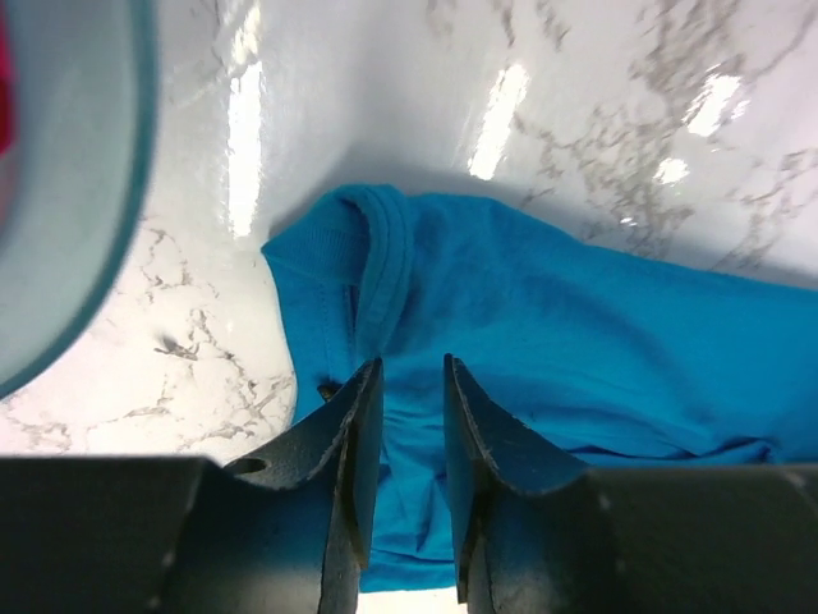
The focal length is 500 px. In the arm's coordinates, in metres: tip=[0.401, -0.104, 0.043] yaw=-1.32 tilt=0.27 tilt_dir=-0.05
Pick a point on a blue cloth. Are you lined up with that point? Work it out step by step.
Blue cloth: at (637, 361)
Where the gripper would land: (407, 338)
Error right in the picture ~ 0.081 m
Error up in the picture ~ -0.017 m
Picture right, in the arm's axes = (cos(yaw), sin(yaw)) = (cos(-1.32), sin(-1.32)) = (0.248, -0.969)
Picture up, in the arm's axes = (-sin(yaw), cos(yaw)) = (0.969, 0.248)
Move = error right * picture right + error up * picture up = 0.081 * (0.248, -0.969) + (-0.017) * (0.969, 0.248) = (0.004, -0.083) m
New position = tip + move = (0.401, -0.104) + (0.004, -0.083) = (0.405, -0.187) m
Length of the move = sqrt(0.004**2 + (-0.083)**2) = 0.083 m
Lined up (within 0.02 m)? 0.083 >= 0.02, so no
